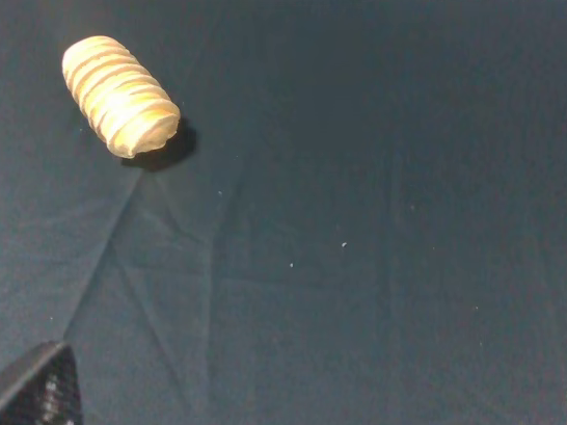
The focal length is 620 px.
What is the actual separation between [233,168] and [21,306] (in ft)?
0.603

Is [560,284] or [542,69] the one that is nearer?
[560,284]

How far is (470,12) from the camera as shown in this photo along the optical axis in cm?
61.1

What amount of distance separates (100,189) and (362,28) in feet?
0.973

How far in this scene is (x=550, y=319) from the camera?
396 millimetres

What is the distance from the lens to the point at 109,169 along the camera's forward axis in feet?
1.691

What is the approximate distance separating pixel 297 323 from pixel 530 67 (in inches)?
12.71

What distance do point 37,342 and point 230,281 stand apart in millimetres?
131

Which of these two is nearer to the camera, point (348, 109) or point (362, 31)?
point (348, 109)

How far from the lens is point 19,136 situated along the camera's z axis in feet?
1.809

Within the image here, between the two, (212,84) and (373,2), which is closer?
(212,84)

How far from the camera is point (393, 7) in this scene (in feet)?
2.062

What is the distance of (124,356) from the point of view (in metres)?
0.406

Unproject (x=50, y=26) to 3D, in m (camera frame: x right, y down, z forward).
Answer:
(-0.242, -0.193, 0.659)

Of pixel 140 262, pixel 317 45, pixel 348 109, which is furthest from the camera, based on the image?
pixel 317 45

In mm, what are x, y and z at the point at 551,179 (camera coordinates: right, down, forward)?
(201, -25, 468)

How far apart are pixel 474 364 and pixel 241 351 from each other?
0.471 feet

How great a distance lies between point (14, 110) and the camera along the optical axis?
0.574 meters

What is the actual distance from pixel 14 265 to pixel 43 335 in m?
0.068

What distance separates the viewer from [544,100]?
524 mm

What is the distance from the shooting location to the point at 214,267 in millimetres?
444

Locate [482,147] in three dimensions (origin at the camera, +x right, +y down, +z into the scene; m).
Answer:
(0.158, -0.052, 0.496)

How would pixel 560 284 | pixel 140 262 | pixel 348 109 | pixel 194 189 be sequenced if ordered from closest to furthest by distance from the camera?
pixel 560 284 → pixel 140 262 → pixel 194 189 → pixel 348 109
